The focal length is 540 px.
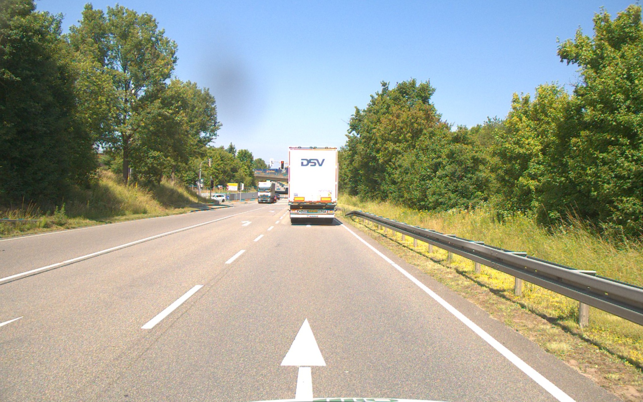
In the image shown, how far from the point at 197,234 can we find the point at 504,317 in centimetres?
1548

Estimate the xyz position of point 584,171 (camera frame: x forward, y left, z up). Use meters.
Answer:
(12.84, -6.13, 0.60)

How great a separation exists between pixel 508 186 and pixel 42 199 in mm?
22068

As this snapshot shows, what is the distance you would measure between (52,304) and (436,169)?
82.6 ft

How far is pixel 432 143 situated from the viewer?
103 feet

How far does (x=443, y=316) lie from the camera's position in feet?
23.2

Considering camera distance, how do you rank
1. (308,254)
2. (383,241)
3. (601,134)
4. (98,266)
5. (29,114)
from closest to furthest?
(98,266), (601,134), (308,254), (383,241), (29,114)

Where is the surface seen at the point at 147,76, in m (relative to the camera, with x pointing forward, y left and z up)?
(45.42, 15.04, 9.66)

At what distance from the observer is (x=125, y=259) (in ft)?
41.1

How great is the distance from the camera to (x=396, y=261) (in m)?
13.0

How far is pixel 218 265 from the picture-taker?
11.6m

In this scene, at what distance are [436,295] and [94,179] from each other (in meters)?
34.4

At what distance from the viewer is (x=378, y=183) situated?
163ft

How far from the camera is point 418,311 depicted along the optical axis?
7.29 metres

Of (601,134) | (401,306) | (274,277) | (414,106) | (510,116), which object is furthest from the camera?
(414,106)

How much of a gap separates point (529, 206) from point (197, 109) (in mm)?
51272

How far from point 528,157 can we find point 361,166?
1670 inches

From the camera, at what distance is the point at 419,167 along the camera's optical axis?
32123 mm

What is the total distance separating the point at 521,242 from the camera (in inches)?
573

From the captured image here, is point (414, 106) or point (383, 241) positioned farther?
point (414, 106)

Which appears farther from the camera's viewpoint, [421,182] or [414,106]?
[414,106]

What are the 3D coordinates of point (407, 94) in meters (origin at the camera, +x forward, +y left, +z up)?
(53.38, -7.98, 9.71)

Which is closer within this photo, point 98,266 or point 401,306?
point 401,306
